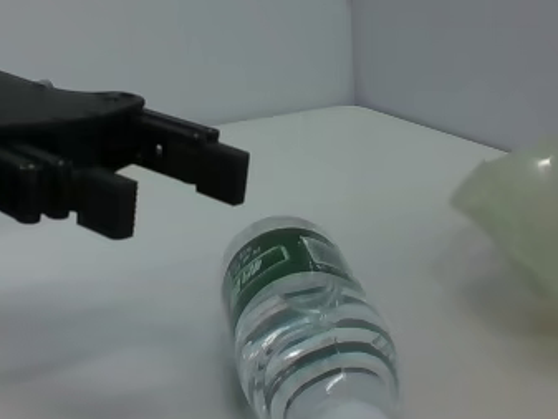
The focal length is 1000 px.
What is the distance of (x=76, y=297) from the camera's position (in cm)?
54.0

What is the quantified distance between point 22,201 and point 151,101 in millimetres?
576

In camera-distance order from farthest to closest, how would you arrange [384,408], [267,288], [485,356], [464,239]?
[464,239]
[485,356]
[267,288]
[384,408]

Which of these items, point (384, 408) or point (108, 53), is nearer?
point (384, 408)

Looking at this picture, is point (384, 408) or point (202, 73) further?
point (202, 73)

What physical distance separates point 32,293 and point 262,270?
0.187 meters

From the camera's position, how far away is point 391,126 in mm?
866

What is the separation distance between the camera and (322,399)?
0.339 metres

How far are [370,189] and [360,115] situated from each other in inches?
8.97

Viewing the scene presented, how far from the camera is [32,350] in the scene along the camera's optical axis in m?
0.480

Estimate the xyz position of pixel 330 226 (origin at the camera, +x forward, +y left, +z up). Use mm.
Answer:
(630, -32, -10)

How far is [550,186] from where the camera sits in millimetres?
556

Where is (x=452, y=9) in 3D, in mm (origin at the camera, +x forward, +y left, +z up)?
(793, -137, 159)

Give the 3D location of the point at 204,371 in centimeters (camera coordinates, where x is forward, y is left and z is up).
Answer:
(45.2, 3.3, -7.2)

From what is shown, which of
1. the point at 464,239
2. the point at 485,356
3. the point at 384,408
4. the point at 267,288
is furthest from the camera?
the point at 464,239

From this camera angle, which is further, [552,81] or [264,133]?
[264,133]

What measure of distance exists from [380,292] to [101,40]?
0.419 meters

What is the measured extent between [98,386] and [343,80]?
1.853ft

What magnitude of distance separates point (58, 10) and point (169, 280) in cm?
35.7

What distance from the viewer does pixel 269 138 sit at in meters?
0.850

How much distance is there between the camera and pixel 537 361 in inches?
17.70

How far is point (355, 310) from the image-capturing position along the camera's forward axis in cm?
38.3

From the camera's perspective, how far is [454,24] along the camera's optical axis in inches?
31.30
